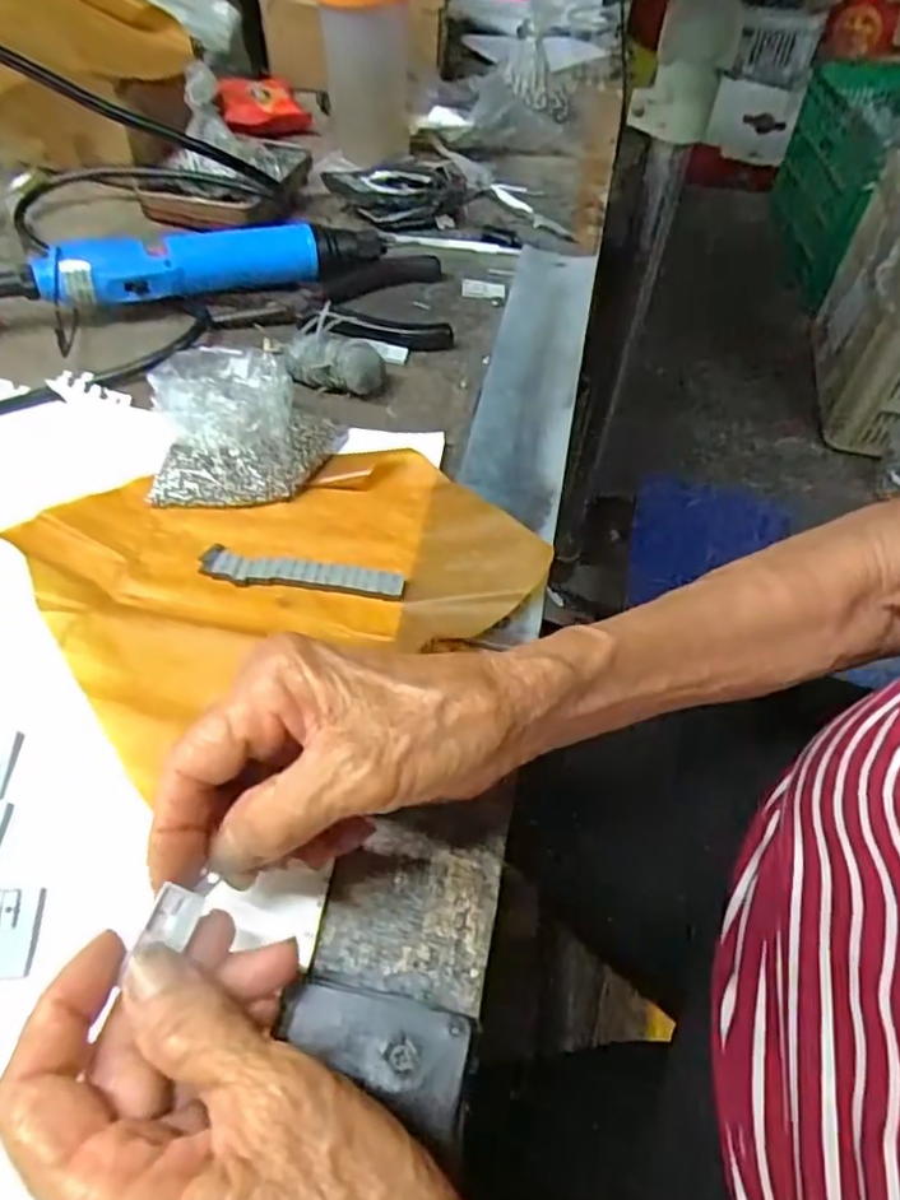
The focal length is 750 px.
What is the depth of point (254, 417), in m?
0.35
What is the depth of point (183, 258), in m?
0.45
